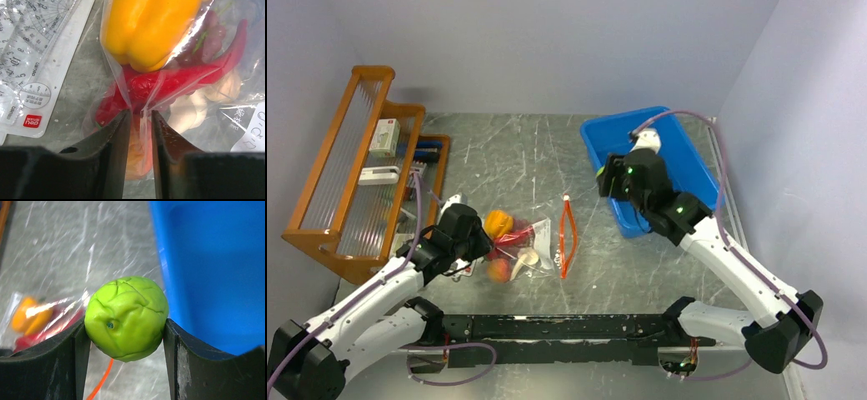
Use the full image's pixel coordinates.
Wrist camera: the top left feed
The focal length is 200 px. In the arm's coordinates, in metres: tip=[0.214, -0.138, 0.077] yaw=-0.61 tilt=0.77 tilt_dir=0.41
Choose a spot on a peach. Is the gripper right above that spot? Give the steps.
Peach: at (138, 155)
Where the gripper would land: (136, 109)
Error right in the image ≈ 0.004 m
Error up in the image ≈ -0.044 m
Image right, in the arm's axes = (cos(yaw), sin(yaw)) = (cos(-0.61), sin(-0.61)) = (0.820, -0.573)
Image up, in the arm's axes = (-sin(yaw), cos(yaw)) = (0.573, 0.820)
Move = error right * image right + error up * image up = 0.004 * (0.820, -0.573) + (-0.044) * (0.573, 0.820) = (-0.022, -0.038) m
Target = tip + move = (0.214, -0.138) + (-0.022, -0.038) = (0.192, -0.176) m
Distance to move = sqrt((-0.022)^2 + (-0.038)^2) = 0.044 m
Lined up (within 0.02 m)? 0.044 >= 0.02, so no
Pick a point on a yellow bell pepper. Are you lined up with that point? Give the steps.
Yellow bell pepper: at (152, 19)
Where the gripper would land: (136, 109)
Error right in the image ≈ 0.006 m
Error up in the image ≈ 0.066 m
Image right, in the arm's axes = (cos(yaw), sin(yaw)) = (cos(-0.61), sin(-0.61)) = (0.820, -0.573)
Image up, in the arm's axes = (-sin(yaw), cos(yaw)) = (0.573, 0.820)
Move = error right * image right + error up * image up = 0.006 * (0.820, -0.573) + 0.066 * (0.573, 0.820) = (0.043, 0.051) m
Target = tip + move = (0.214, -0.138) + (0.043, 0.051) = (0.257, -0.087) m
Distance to move = sqrt(0.043^2 + 0.051^2) = 0.067 m
Lined up (within 0.02 m)? 0.067 >= 0.02, so no
